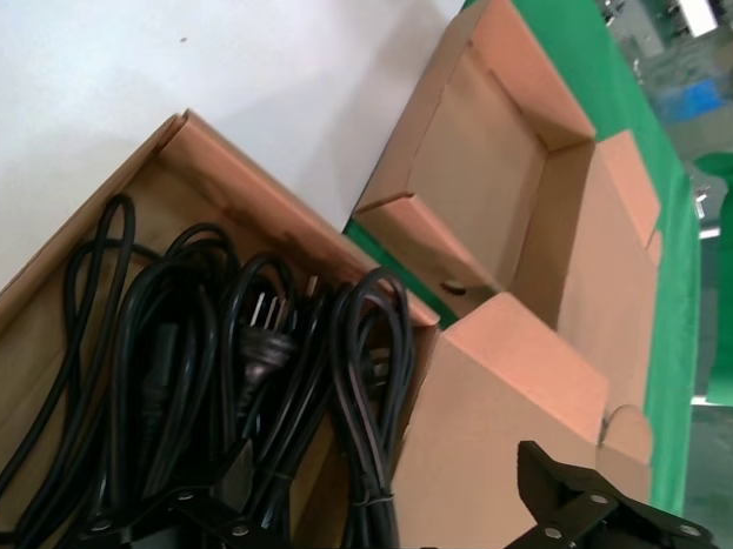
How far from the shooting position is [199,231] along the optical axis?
233 millimetres

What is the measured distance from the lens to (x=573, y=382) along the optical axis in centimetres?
32.8

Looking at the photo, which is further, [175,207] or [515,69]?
[515,69]

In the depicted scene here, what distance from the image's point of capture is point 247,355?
0.687 ft

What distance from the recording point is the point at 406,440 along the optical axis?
25.4cm

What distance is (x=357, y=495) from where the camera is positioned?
22.0cm

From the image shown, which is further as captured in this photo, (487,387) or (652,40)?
(652,40)

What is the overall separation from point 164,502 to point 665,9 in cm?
484.5

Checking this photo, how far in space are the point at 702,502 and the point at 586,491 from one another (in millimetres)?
3204

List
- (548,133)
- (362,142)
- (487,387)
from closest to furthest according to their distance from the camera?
(487,387) → (362,142) → (548,133)

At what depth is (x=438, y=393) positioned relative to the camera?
0.889ft

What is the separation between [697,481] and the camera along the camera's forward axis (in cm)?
255.2

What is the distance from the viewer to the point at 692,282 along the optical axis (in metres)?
0.742

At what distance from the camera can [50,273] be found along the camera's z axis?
200mm

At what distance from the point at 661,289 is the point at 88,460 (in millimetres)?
714

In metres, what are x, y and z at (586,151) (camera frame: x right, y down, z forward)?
(0.226, -0.127, 0.468)

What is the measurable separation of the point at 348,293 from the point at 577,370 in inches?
7.61

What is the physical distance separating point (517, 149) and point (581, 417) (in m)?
0.267

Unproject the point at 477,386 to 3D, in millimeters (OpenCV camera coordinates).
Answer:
(69, 70, 287)

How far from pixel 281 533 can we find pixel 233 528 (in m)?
0.150

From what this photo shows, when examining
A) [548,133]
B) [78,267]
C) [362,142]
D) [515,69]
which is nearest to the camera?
[78,267]

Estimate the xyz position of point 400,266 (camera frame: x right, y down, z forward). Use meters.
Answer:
(0.025, -0.006, 0.337)

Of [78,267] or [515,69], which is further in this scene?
[515,69]
